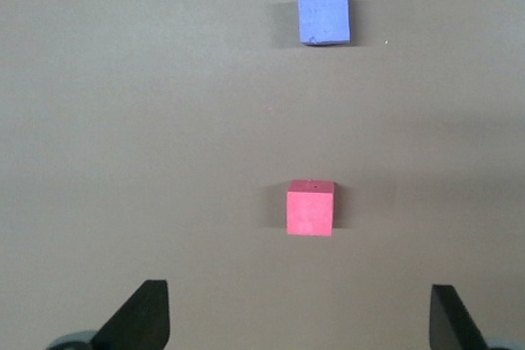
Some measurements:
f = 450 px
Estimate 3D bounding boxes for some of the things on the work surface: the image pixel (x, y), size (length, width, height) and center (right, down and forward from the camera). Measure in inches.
- pink cube: [310, 203]; [2.6, 2.4, 2.2]; [2.7, 1.6, 24.2] in

